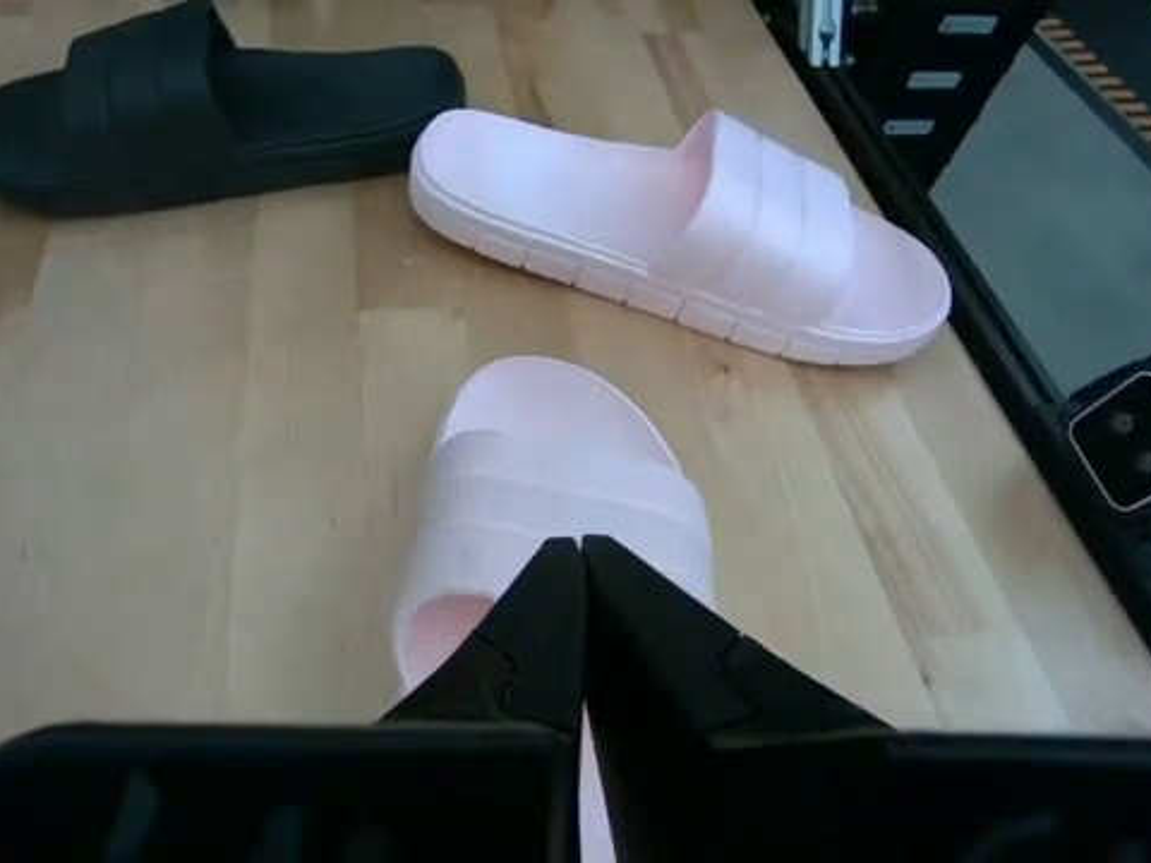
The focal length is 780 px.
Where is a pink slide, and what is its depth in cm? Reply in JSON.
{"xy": [710, 231], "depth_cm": 31.7}
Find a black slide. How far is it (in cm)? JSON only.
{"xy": [176, 118], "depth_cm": 34.0}
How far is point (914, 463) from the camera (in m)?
0.32
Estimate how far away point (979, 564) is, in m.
0.30
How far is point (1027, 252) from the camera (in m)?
1.59
